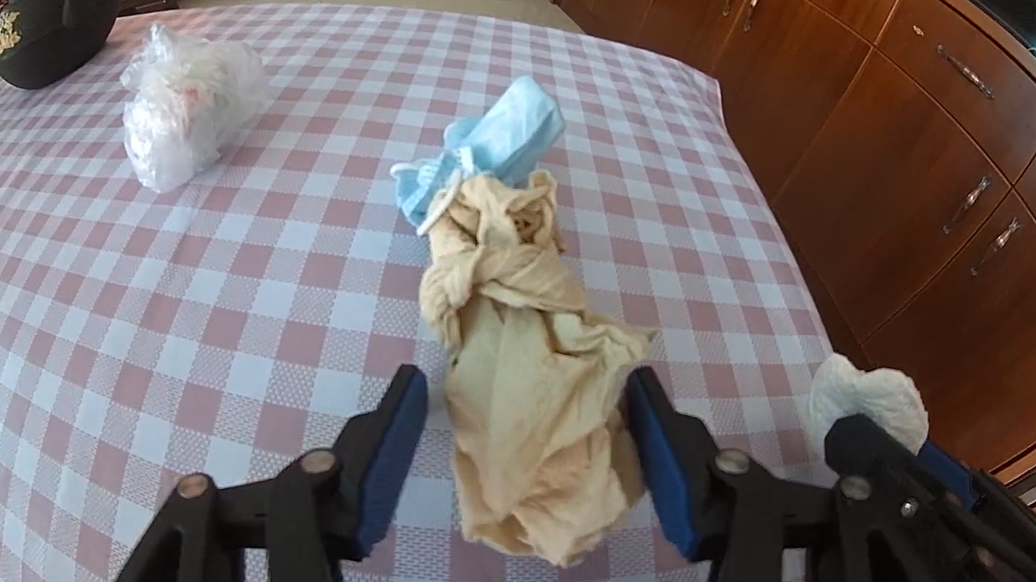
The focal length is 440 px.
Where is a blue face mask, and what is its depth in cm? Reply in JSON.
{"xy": [504, 142], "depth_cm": 15.0}
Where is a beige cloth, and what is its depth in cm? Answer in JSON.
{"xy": [544, 451], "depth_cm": 8.5}
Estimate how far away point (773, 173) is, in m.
0.880
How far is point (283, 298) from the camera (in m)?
0.134
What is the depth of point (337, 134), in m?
0.193
